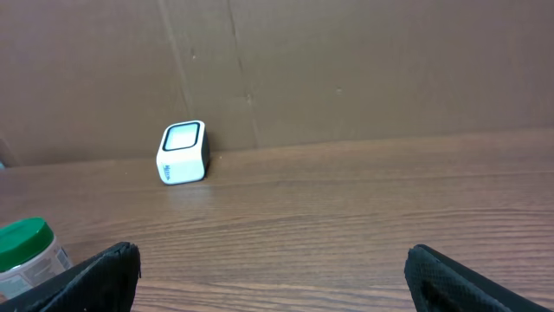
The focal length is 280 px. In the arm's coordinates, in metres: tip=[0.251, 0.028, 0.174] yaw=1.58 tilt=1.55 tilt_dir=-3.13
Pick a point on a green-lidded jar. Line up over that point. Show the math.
Green-lidded jar: at (35, 260)
Where the gripper would land: below the picture
Offset right in the picture ≈ -0.299 m
Offset up in the picture ≈ 0.162 m
Picture right, in the arm's axes = (cos(yaw), sin(yaw)) = (cos(1.58), sin(1.58)) = (-0.009, 1.000)
Picture up, in the arm's axes = (-sin(yaw), cos(yaw)) = (-1.000, -0.009)
Move = offset right × picture right + offset up × picture up = -0.299 × (-0.009, 1.000) + 0.162 × (-1.000, -0.009) = (-0.159, -0.300) m
Target = tip + move = (0.251, 0.028) + (-0.159, -0.300) = (0.092, -0.272) m
Length of the move = √((-0.159)² + (-0.300)²) = 0.340 m
Already lined up (within 0.02 m)? 0.340 ≥ 0.02, so no
